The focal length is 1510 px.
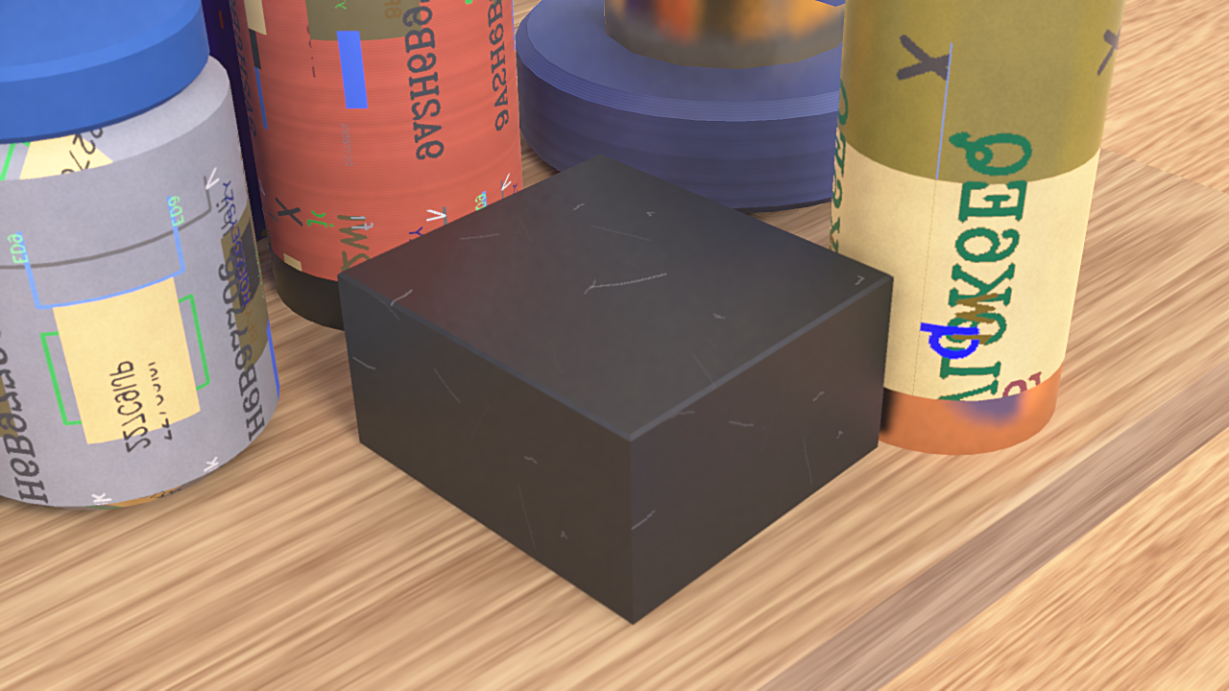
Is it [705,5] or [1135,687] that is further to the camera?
[1135,687]

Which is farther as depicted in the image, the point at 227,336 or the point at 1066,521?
the point at 1066,521

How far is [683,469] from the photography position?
0.943ft

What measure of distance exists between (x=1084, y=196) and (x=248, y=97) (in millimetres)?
199

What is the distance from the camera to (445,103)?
14.17 inches

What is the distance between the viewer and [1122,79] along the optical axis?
7.292 ft

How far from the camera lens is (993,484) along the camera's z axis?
33.2cm

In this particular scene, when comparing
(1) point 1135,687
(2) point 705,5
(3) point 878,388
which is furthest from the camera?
(1) point 1135,687

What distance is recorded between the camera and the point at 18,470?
318 millimetres

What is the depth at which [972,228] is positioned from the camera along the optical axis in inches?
12.19

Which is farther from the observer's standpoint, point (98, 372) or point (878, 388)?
point (878, 388)

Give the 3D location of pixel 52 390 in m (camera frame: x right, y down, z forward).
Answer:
(-0.113, 0.009, 0.305)

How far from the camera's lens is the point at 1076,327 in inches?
15.16

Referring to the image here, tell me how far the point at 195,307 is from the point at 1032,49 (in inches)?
6.87

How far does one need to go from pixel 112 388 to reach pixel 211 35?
0.404 ft

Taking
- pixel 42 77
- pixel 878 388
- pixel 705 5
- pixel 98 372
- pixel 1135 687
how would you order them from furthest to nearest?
pixel 1135 687 → pixel 705 5 → pixel 878 388 → pixel 98 372 → pixel 42 77

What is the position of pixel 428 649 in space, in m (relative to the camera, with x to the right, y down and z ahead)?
(-0.036, 0.059, 0.292)

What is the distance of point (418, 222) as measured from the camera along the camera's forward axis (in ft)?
1.222

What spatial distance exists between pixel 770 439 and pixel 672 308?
0.033 metres

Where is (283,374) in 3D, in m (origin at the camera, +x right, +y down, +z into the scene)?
(-0.082, 0.007, 0.373)

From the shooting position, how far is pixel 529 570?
31.1 centimetres

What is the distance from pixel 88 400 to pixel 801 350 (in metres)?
0.145

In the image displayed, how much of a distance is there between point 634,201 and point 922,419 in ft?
0.268
